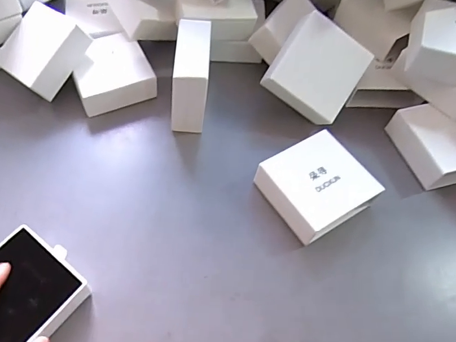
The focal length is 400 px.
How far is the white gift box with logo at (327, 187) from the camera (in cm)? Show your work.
Edges: (288, 147), (347, 220)
Actual size ≈ 9.9 cm
Size in the image = sqrt((347 - 288)^2 + (220 - 147)^2) = 94 px
Depth = focal length * actual size / size in the image = 400 * 9.9 / 94 = 42.1 cm
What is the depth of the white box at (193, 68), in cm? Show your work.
Edges: (194, 20), (186, 132)
Actual size ≈ 13.1 cm
Size in the image = sqrt((194 - 186)^2 + (132 - 20)^2) = 112 px
Depth = focal length * actual size / size in the image = 400 * 13.1 / 112 = 46.8 cm
